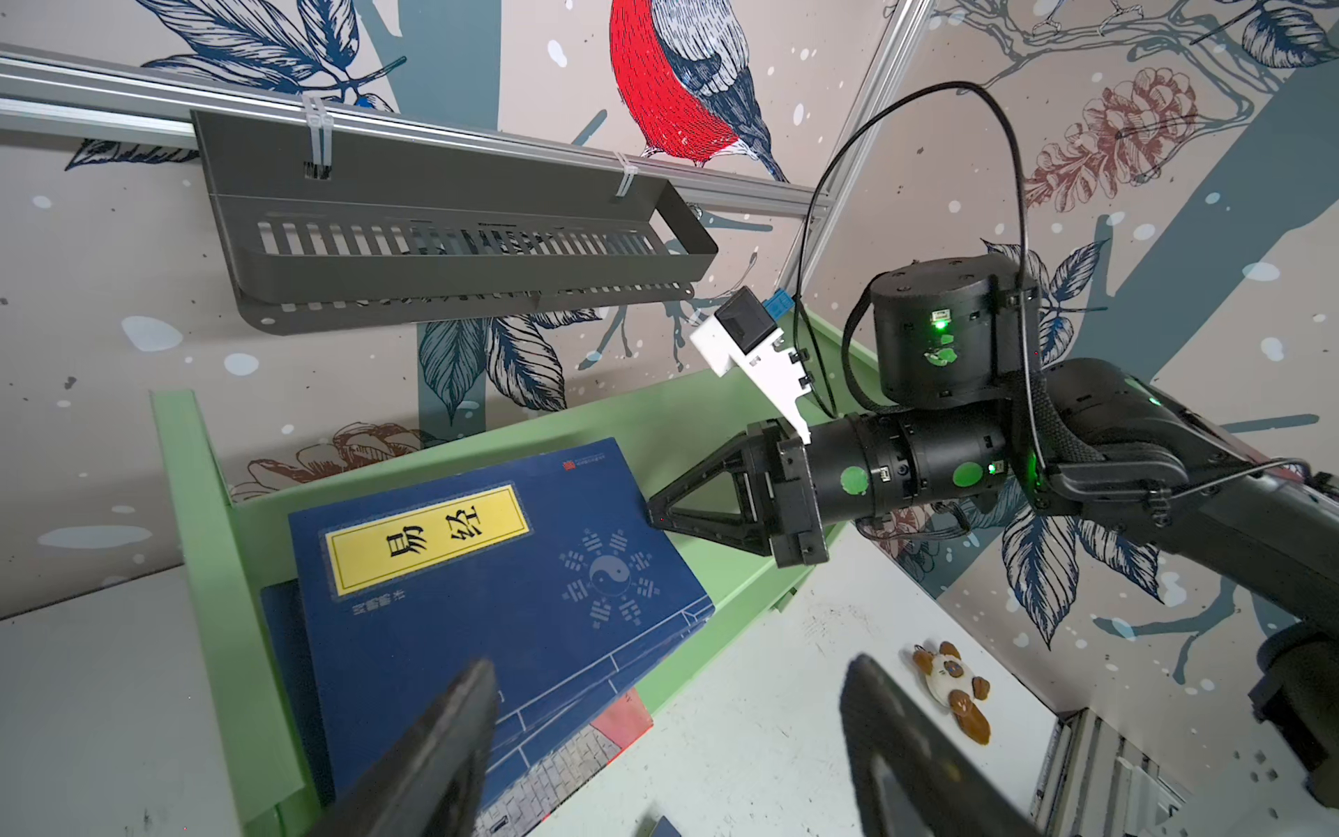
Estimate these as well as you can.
Question: Of left or right, which half of the picture contains the part of the black slotted basket at <429, 234>?
Answer: left

Question: Which side edge of the frame is the black slotted basket at <429, 234> closest to: right or left?
Answer: left

